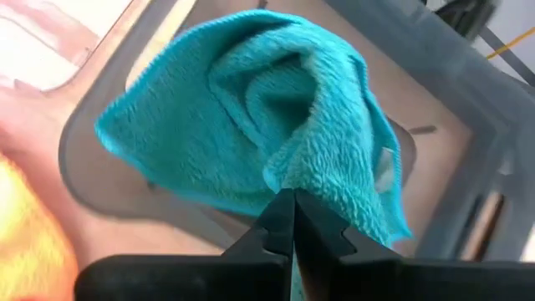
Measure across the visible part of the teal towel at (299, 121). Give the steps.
True size ≈ 13.4 cm
Edges: (133, 85), (397, 143)
Size in pixels = √((397 - 133)² + (143 - 85)²) = 270 px
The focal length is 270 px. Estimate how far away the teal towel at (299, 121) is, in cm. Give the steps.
Depth = focal length · true size / size in pixels = 270 · 13.4 / 270 = 13.4 cm
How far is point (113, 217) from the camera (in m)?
0.158
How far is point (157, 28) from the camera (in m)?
0.167
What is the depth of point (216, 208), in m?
0.172
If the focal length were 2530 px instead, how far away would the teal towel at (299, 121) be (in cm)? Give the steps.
Depth = focal length · true size / size in pixels = 2530 · 13.4 / 270 = 125.6 cm
